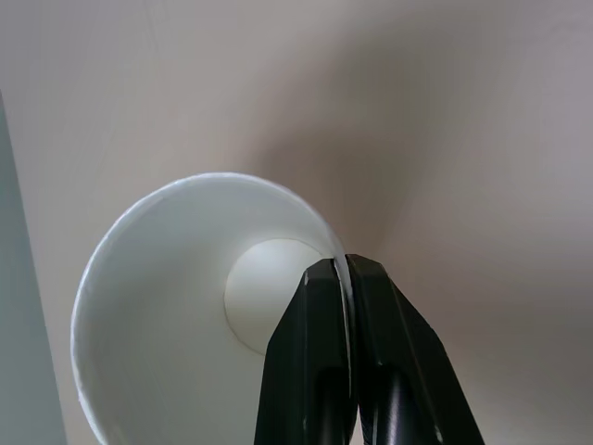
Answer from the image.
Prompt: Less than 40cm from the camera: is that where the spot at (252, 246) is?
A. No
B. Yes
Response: B. Yes

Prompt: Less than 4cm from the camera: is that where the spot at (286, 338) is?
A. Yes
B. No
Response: B. No

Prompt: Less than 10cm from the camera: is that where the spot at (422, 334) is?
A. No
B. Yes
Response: B. Yes

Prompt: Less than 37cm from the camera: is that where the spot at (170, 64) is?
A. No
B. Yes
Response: B. Yes

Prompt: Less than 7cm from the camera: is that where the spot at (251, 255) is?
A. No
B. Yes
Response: A. No

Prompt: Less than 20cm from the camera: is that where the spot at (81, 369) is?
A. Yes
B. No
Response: A. Yes

